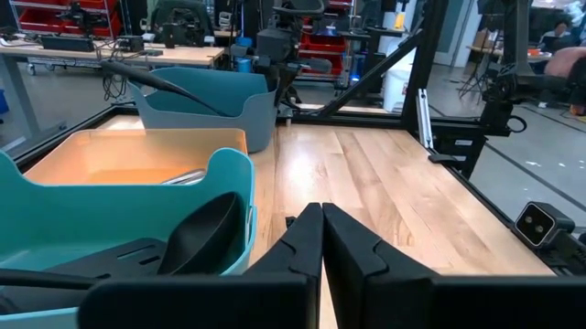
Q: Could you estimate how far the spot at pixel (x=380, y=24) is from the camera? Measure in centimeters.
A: 363.5 cm
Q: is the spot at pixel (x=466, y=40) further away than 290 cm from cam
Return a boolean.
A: true
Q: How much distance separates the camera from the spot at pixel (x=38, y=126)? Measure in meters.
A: 2.566 m
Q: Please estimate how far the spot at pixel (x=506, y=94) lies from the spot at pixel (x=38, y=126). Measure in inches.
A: 131.1 in
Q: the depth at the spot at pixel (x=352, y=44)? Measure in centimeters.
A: 377.5 cm
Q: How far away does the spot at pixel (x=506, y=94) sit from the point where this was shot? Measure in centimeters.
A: 73.5 cm
